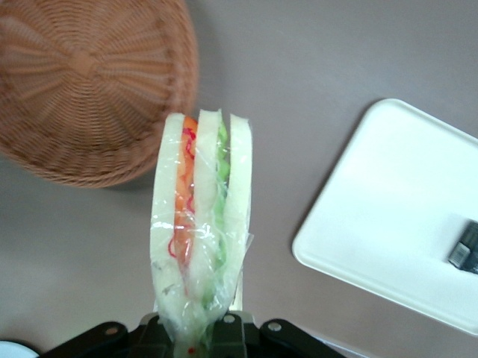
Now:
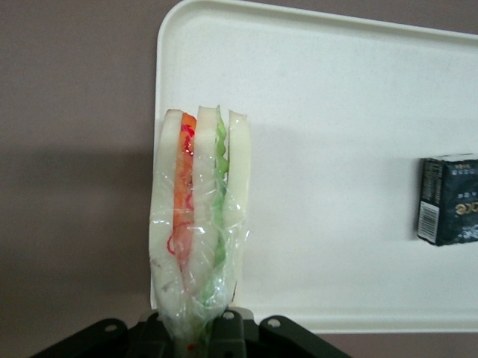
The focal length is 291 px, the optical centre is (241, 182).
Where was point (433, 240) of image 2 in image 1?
[458, 266]
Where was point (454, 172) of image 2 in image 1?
out of view
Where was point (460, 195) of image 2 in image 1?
out of view
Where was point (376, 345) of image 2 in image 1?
[394, 312]
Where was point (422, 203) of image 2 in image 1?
[459, 243]
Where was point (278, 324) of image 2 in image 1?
on the gripper
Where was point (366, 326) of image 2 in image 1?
[395, 299]
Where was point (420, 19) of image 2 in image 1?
out of view
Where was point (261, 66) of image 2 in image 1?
[407, 141]
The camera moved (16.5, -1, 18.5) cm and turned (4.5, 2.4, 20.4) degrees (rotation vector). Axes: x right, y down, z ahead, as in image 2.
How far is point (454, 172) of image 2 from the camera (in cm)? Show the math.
Same point in image 1: out of view, so can't triangulate
Estimated depth ≈ 22.5 cm
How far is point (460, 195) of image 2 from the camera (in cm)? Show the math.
Same point in image 1: out of view, so can't triangulate
Estimated depth ≈ 23.0 cm
